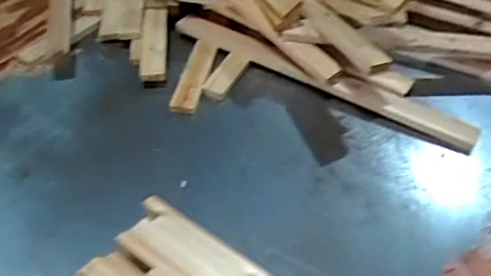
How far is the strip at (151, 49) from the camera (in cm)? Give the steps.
Opposite edges: (155, 7), (152, 83)
True size ≈ 13.4 cm
Apparent size = √((155 - 152)² + (83 - 7)²) = 76 px
Focal length ≈ 470 px
Distance = focal length · true size / apparent size = 470 · 13.4 / 76 = 82.9 cm
